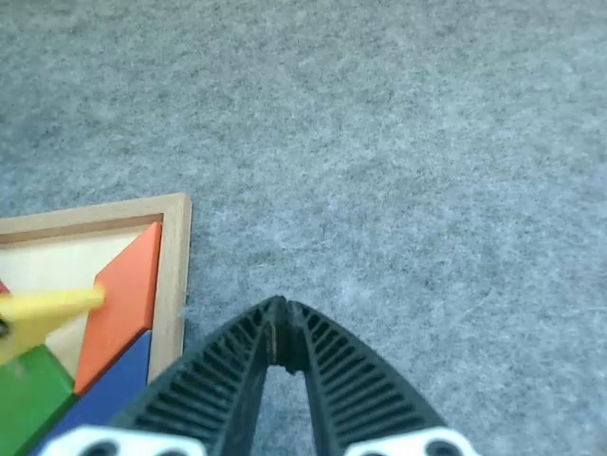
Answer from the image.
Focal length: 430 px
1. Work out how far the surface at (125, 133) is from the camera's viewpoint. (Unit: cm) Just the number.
23.5
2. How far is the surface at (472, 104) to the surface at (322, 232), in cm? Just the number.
9.9
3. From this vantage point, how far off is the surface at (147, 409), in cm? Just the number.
8.3
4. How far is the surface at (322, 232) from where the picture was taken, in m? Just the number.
0.189
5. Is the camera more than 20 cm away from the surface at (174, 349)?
No.
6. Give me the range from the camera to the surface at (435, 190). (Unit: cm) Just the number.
19.1
